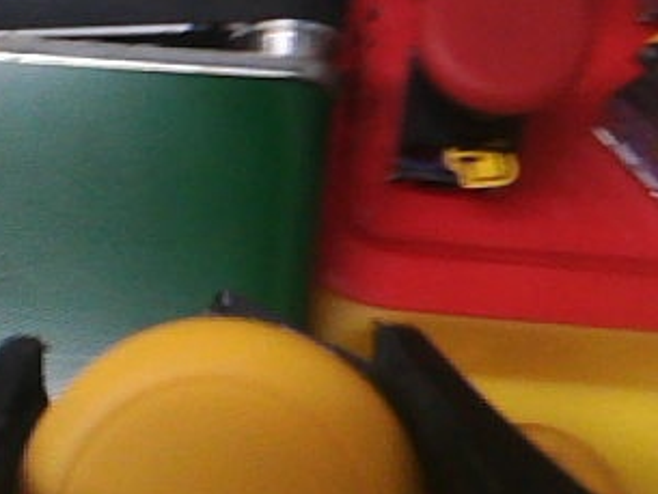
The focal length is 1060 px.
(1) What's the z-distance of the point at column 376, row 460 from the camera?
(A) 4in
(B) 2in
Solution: (A) 4in
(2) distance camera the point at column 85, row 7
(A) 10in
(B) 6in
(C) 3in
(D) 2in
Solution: (A) 10in
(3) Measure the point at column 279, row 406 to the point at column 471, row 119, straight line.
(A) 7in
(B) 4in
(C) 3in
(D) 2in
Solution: (A) 7in
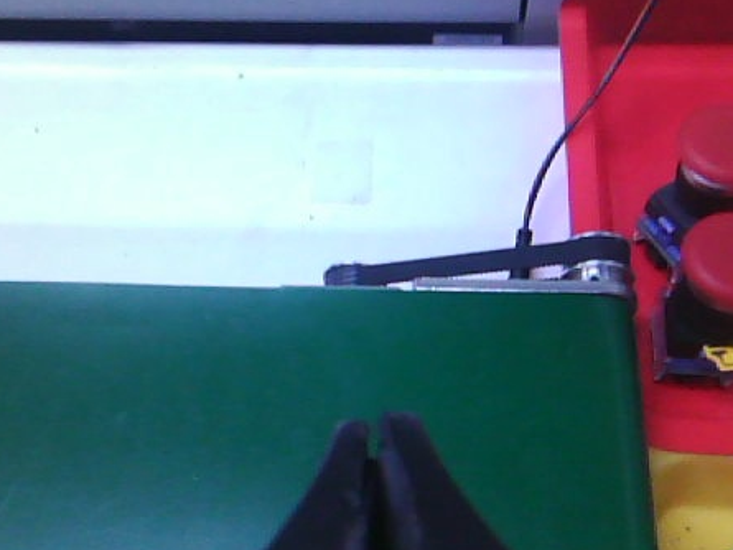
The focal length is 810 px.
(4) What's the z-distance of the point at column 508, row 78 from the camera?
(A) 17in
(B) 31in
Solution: (A) 17in
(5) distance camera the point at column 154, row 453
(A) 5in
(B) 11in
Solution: (B) 11in
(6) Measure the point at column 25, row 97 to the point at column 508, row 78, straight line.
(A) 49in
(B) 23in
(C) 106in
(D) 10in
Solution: (D) 10in
